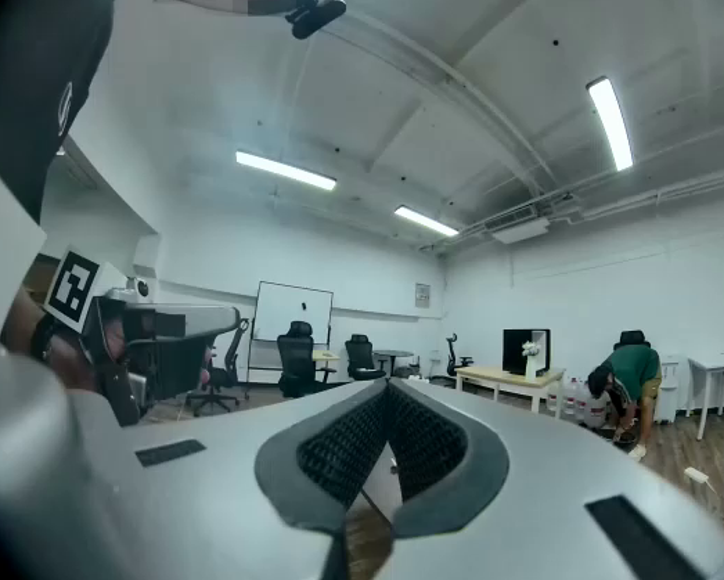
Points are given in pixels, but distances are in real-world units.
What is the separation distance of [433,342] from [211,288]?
4.80 metres

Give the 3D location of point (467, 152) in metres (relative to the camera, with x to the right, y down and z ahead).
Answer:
(1.425, -1.917, 2.334)

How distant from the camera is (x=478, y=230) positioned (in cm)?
357.6

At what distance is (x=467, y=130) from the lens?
6.034ft

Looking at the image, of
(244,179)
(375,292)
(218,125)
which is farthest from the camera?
(375,292)

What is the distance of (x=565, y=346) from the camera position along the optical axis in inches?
93.25

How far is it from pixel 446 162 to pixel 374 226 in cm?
178.9

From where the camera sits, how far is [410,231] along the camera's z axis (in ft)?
14.18

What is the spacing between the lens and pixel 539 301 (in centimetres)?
289.3

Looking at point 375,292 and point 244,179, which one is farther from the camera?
point 375,292

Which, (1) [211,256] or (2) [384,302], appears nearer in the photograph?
(1) [211,256]

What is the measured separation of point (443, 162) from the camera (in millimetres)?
2614

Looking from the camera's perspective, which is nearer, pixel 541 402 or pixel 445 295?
pixel 541 402

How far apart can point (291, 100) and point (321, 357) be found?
10.908 ft

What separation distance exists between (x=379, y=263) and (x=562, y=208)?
11.527 feet

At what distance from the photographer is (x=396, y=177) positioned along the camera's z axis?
10.183 feet

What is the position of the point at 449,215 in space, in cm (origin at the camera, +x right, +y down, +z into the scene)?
(173.0, -150.5, 379.1)

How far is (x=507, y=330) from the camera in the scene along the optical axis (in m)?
2.00

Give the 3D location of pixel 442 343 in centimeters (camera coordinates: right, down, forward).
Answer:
(197.8, 137.3, 489.1)

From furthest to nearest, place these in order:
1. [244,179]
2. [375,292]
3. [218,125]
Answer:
[375,292] → [244,179] → [218,125]

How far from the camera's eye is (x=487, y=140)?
6.184ft

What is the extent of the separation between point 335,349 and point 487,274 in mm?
3511

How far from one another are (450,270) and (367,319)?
251.2 centimetres
